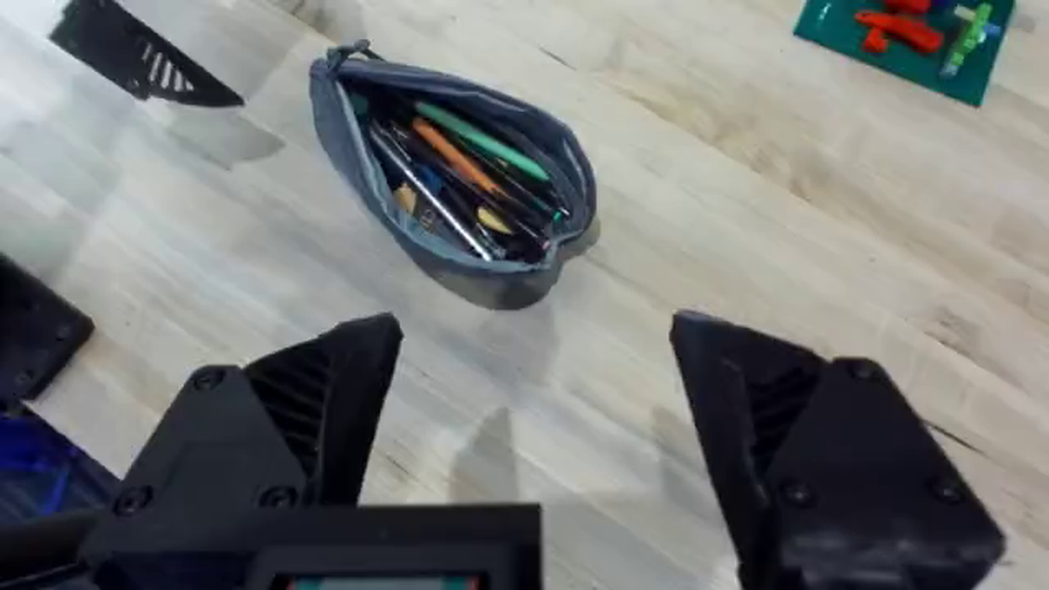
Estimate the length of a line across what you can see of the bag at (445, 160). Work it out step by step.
True span ≈ 11.3 cm
Opposite edges: (387, 225), (505, 95)
Apparent span = √((505 − 387)² + (225 − 95)²) = 176 px
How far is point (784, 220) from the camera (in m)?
0.463
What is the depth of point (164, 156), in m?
0.480
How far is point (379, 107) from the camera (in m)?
0.437
